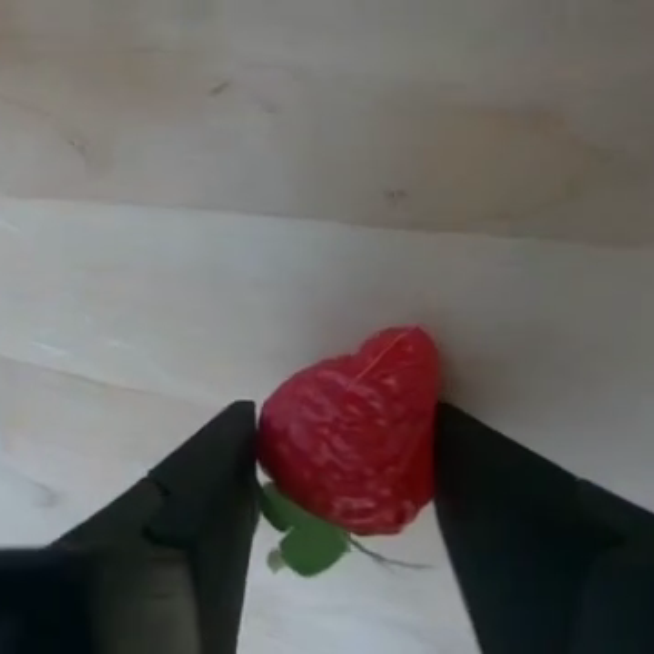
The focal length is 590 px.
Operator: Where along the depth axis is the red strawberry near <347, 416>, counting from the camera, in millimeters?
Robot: 91 mm
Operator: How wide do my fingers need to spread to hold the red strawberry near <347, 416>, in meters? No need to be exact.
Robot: 0.03 m
